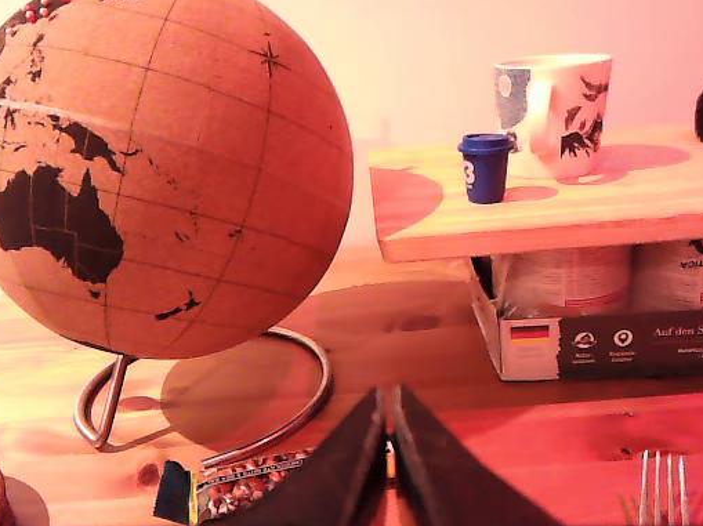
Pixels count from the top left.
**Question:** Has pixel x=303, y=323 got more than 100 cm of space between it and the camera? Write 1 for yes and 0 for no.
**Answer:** 0

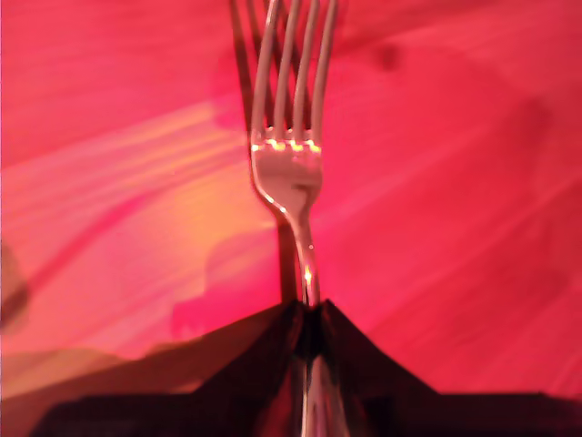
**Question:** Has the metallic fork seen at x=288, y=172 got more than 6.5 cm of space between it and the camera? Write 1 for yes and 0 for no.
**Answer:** 1

